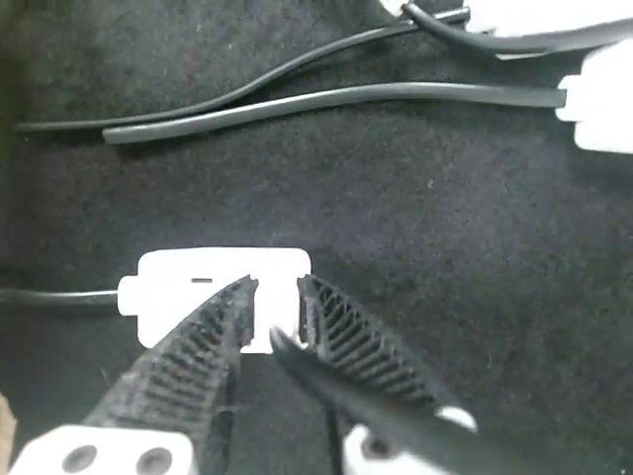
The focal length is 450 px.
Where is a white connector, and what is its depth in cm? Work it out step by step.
Location: (598, 104)
Endpoints: (594, 51), (594, 149)
Span in pixels = 149 - 51 = 98 px
Actual span: about 2.6 cm
Depth = focal length * actual span / span in pixels = 450 * 2.6 / 98 = 11.9 cm
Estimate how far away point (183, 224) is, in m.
0.14
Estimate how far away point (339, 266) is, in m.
0.14
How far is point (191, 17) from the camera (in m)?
0.13
